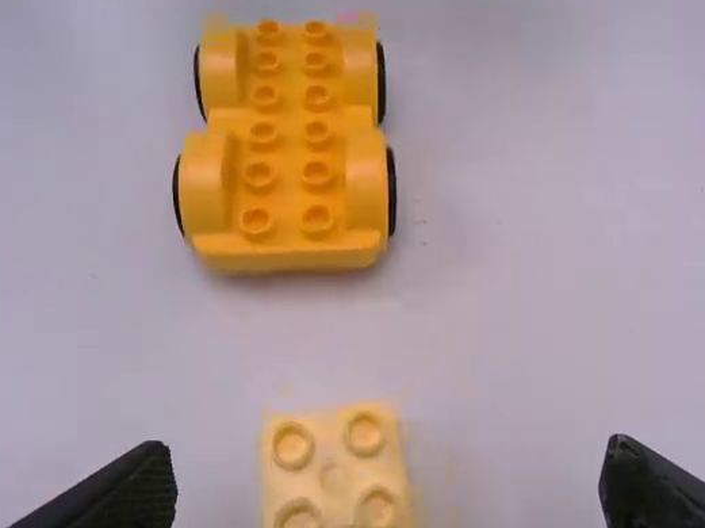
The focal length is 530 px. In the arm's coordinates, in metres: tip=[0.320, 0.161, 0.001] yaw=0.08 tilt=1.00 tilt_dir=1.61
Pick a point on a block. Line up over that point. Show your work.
Block: pixel (338, 505)
Where the gripper would land: (380, 489)
Gap right in the picture ~ -0.008 m
Gap up in the picture ~ -0.002 m
Picture right, in the arm's axes = (cos(yaw), sin(yaw)) = (cos(0.08), sin(0.08)) = (0.997, 0.080)
Picture up, in the arm's axes = (-sin(yaw), cos(yaw)) = (-0.080, 0.997)
Move = gap right * picture right + gap up * picture up = -0.008 * (0.997, 0.080) + (-0.002) * (-0.080, 0.997) = (-0.008, -0.003) m
Goal = tip + move = (0.320, 0.161) + (-0.008, -0.003) = (0.312, 0.158) m
Length of the move = sqrt((-0.008)**2 + (-0.003)**2) = 0.009 m
Lined up before the move (within 0.02 m)? 0.009 < 0.02, so yes
